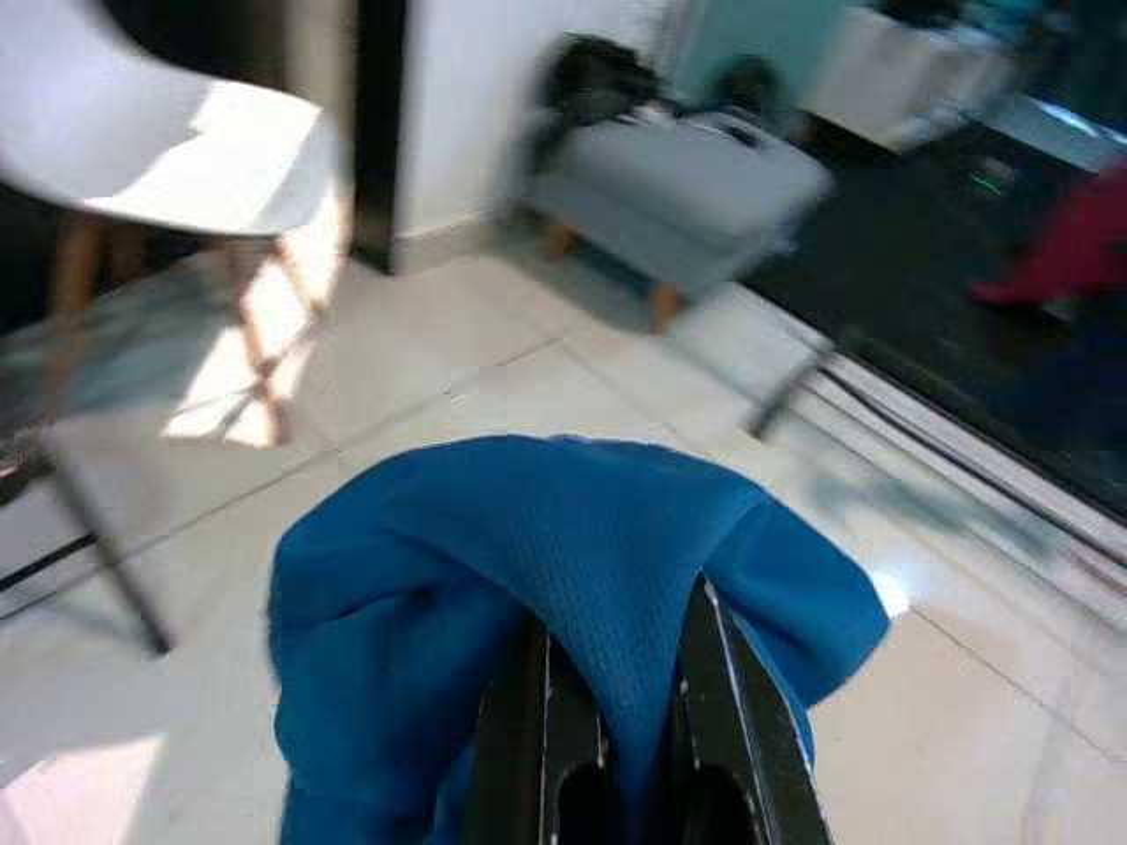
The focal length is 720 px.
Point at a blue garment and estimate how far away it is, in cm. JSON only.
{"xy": [409, 581], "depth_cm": 10.5}
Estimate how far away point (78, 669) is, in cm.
85.0
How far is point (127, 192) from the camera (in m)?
0.871
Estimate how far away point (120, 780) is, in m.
0.787
